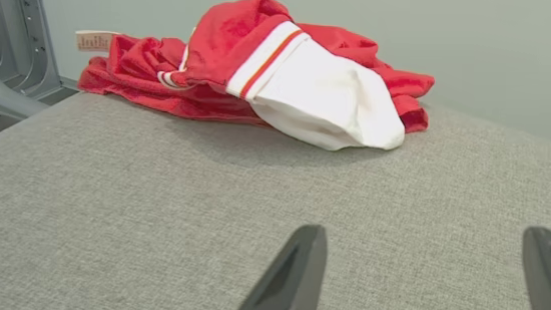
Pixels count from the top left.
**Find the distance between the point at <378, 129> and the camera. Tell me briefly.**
Its depth is about 33.4 centimetres.

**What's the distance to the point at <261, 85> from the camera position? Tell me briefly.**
Roughly 30.3 centimetres from the viewpoint.

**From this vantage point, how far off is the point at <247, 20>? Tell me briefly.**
33.4 centimetres or so.

